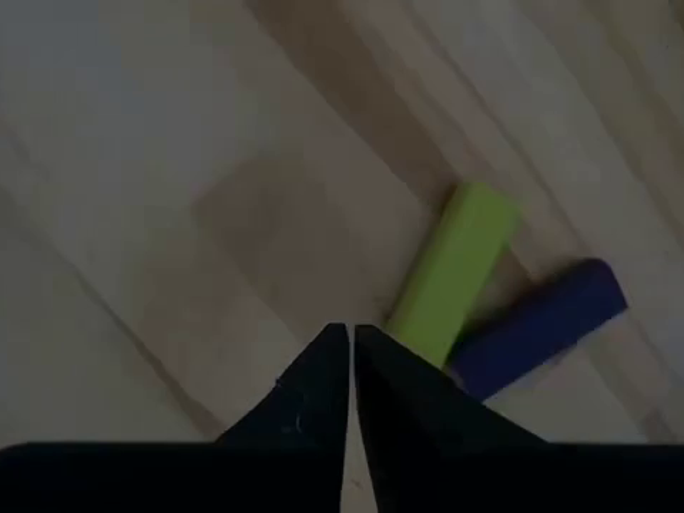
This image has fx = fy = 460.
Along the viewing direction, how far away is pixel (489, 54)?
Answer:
Somewhere near 18.7 centimeters.
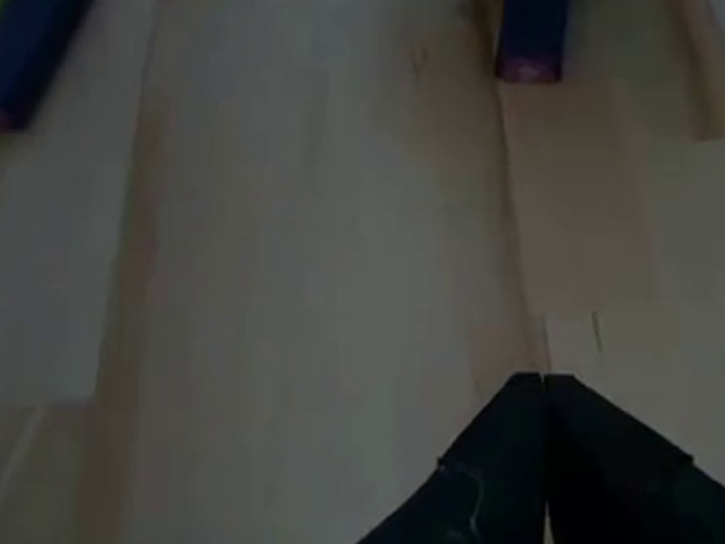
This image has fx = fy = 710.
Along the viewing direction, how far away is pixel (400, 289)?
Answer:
Somewhere near 23.2 centimeters.
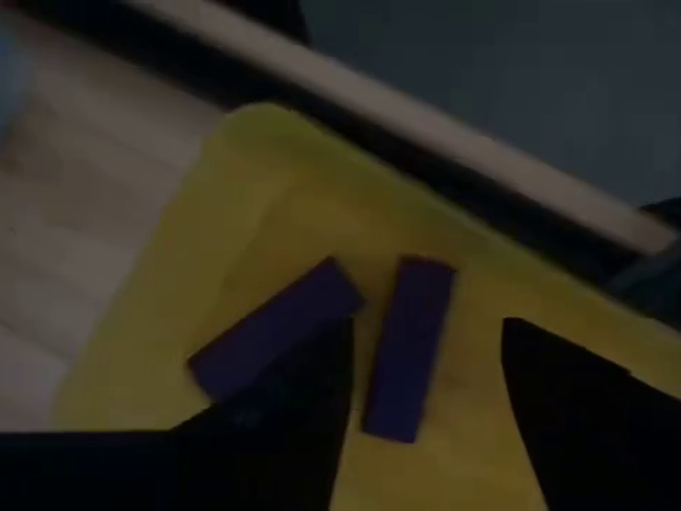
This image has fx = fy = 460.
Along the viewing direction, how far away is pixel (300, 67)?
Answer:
Somewhere near 19.3 centimeters.
